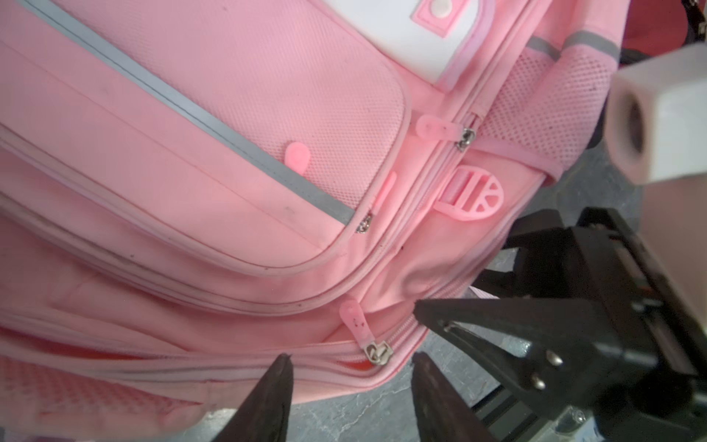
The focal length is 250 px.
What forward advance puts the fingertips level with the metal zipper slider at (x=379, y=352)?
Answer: 1.4 in
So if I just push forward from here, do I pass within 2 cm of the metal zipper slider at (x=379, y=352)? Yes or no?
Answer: No
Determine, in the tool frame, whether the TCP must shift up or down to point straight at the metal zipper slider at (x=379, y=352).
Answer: Down
